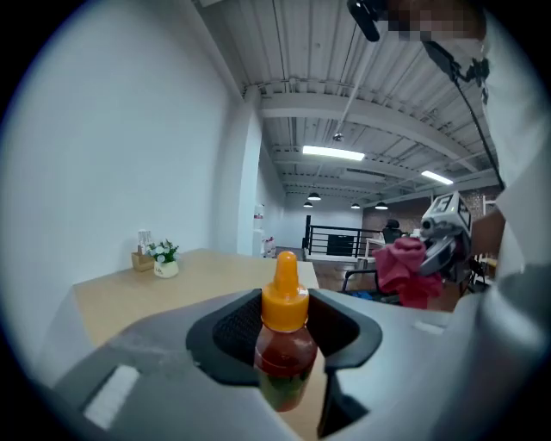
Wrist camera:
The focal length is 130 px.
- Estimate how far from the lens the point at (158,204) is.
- roughly 0.66 m
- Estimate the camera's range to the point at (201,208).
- roughly 1.09 m
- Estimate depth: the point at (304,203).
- roughly 4.58 m
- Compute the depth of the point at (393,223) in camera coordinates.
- roughly 1.99 m
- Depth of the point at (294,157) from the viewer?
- roughly 3.21 m
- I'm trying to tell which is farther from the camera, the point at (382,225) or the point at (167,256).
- the point at (382,225)
